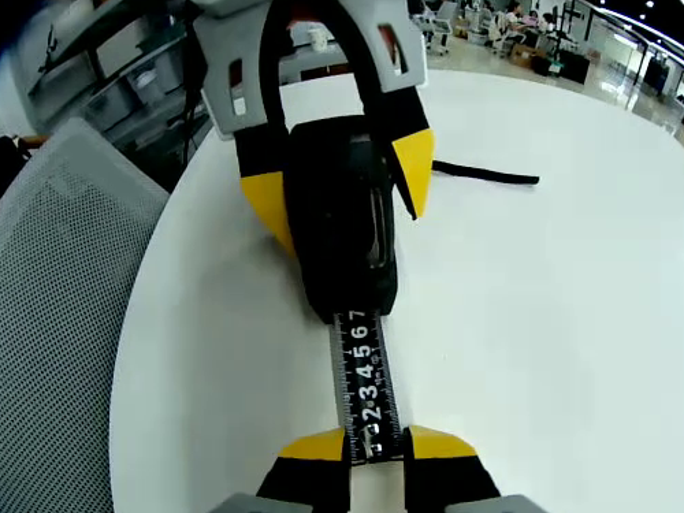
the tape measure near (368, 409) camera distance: 12.0 cm
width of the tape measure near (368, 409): 2.4 cm
